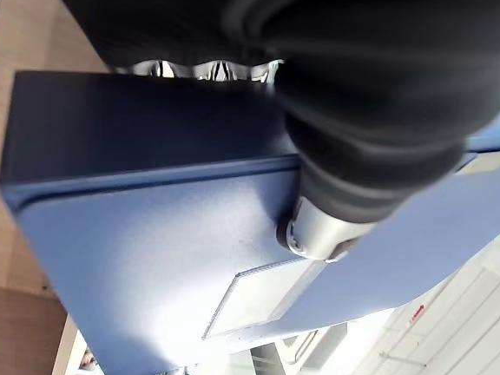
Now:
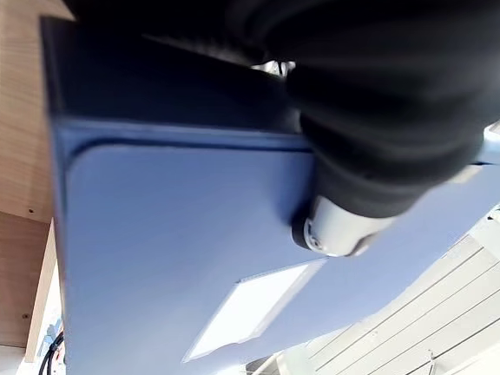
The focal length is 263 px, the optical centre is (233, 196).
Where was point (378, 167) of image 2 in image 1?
on the gripper
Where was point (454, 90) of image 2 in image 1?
on the gripper
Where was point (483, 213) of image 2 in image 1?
out of view
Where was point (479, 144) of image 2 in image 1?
on the gripper
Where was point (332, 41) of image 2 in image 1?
on the gripper
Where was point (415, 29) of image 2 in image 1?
on the gripper
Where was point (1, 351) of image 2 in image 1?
out of view
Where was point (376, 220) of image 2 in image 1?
on the gripper
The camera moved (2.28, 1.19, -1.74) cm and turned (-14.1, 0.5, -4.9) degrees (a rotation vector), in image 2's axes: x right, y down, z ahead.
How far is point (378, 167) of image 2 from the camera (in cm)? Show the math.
In image 1: it moves with the camera, so can't triangulate
Depth ≈ 6.3 cm
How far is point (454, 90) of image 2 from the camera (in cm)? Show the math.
In image 1: it moves with the camera, so can't triangulate
Depth ≈ 4.8 cm
